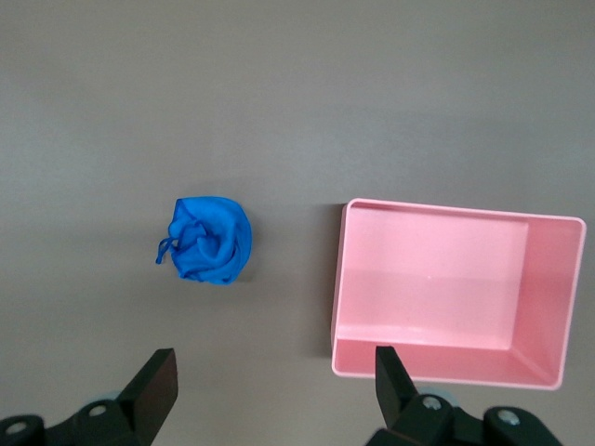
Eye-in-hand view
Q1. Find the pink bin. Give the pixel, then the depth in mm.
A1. [428, 288], 581 mm

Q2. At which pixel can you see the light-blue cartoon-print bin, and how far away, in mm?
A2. I can't answer that: there isn't a light-blue cartoon-print bin in the photo.

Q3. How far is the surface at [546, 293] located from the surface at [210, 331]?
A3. It comes to 522 mm.

